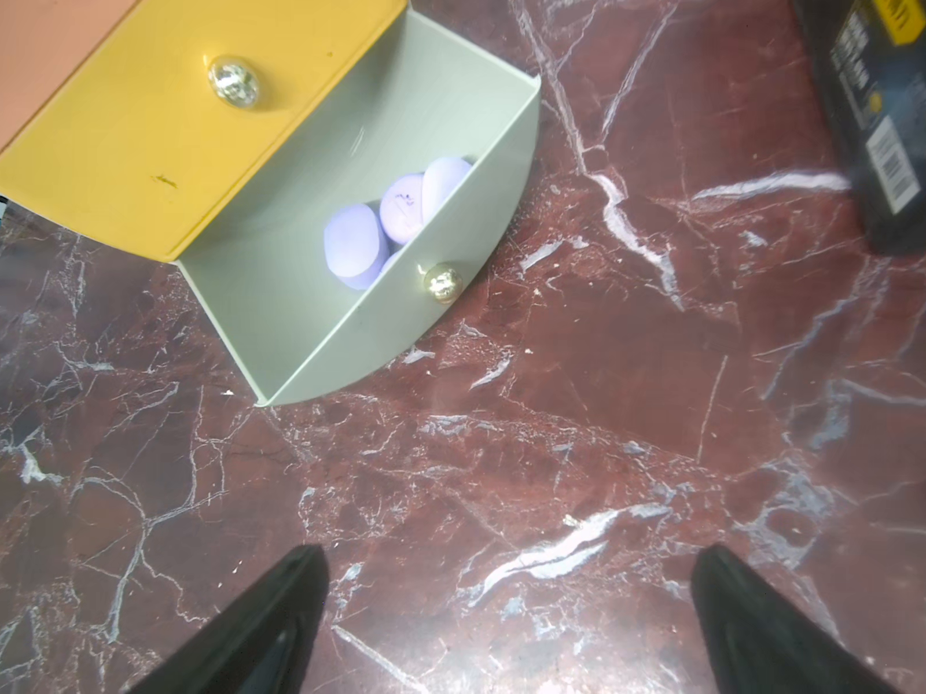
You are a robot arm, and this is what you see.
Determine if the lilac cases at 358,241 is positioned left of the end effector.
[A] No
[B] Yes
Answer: [B] Yes
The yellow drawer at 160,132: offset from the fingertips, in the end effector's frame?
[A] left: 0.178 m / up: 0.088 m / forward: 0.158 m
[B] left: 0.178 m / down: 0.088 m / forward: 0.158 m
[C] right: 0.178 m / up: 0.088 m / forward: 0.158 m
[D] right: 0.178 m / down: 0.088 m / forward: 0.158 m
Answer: [A] left: 0.178 m / up: 0.088 m / forward: 0.158 m
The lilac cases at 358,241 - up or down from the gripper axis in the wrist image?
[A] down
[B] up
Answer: [B] up
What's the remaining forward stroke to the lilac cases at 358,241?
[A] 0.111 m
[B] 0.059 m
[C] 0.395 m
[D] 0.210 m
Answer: [D] 0.210 m
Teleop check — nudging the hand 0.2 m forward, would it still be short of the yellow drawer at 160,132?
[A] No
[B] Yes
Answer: [A] No
